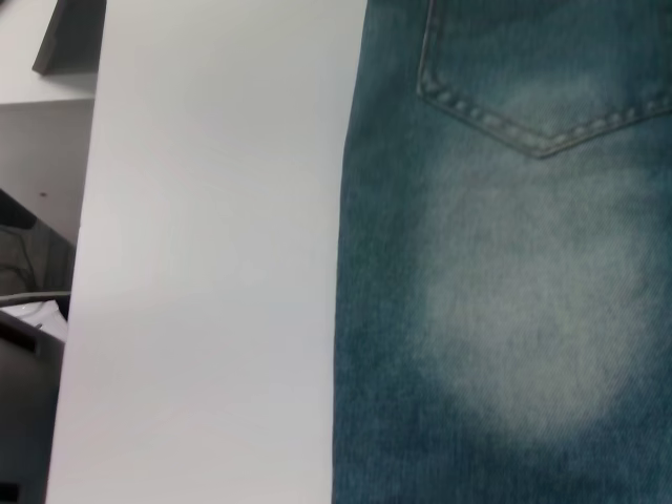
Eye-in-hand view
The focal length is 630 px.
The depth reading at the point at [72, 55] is 62.8cm.
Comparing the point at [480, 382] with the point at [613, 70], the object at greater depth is the point at [613, 70].
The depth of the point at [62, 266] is 112.4cm.
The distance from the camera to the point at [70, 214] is 82.7cm.
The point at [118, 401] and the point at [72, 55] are 46.4cm apart.
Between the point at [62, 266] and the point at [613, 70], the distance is 103.9cm.
